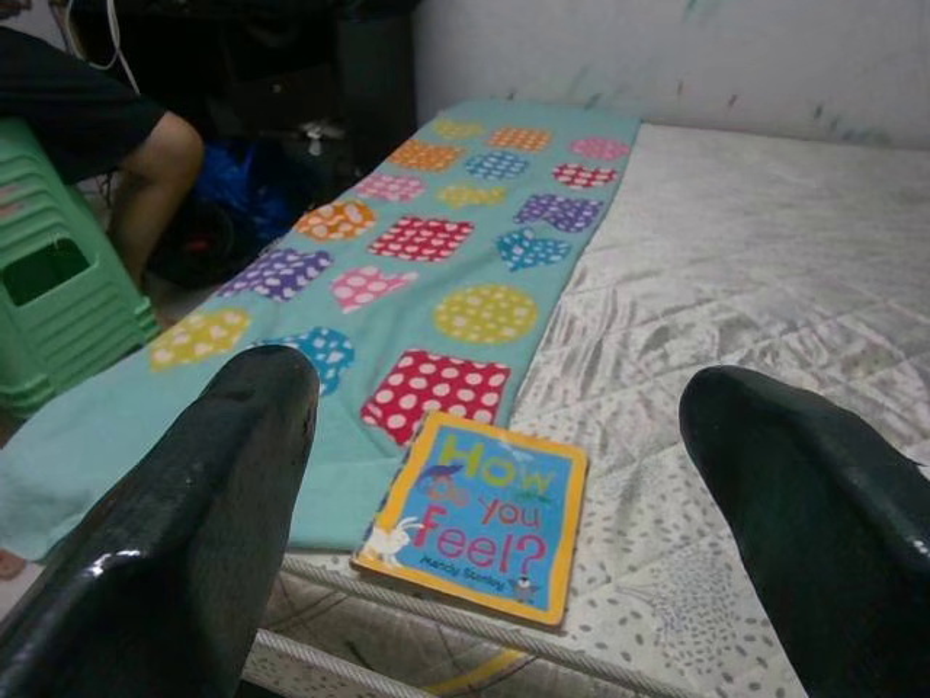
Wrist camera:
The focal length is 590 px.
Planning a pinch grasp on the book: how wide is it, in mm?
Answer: Around 174 mm, I'd say.
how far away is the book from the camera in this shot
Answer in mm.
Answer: The book sits about 526 mm away.
